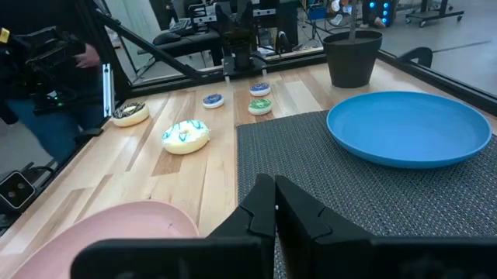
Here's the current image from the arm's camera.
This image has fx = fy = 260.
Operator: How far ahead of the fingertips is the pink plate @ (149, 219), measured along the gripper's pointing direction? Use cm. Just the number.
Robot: 15.4
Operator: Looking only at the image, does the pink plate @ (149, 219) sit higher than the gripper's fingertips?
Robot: nope
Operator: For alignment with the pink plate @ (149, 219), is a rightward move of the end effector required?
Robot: nope
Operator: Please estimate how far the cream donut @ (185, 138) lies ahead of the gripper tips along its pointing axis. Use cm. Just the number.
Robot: 30.2
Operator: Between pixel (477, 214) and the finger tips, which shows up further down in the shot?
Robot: pixel (477, 214)
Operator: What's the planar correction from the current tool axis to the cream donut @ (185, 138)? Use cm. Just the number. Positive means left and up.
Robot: [11.6, -8.7]
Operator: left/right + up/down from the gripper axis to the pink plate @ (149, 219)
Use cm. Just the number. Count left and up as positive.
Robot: [12.9, -13.6]
